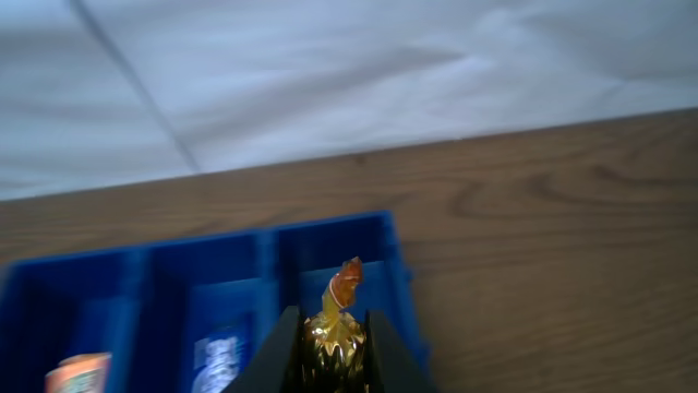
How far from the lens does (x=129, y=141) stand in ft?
1.185

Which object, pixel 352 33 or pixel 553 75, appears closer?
pixel 352 33

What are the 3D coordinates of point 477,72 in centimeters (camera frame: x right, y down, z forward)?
(12.7, -12.4, 34.7)

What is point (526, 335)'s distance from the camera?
1.002ft

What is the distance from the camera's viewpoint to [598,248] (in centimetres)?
34.7

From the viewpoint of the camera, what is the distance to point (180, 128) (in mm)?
354

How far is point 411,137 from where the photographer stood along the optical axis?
1.355 ft

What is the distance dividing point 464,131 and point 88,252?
0.387m

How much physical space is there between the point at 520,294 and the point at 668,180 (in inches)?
8.99

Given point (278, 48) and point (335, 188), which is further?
point (335, 188)

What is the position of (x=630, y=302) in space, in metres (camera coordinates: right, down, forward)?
(0.253, 0.092, 0.316)

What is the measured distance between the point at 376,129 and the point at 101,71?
258 mm

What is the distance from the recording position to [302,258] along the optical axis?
0.322m

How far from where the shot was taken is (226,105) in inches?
13.29

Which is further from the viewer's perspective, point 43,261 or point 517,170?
point 517,170

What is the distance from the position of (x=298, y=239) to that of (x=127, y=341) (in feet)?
0.450

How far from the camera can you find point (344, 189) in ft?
1.321
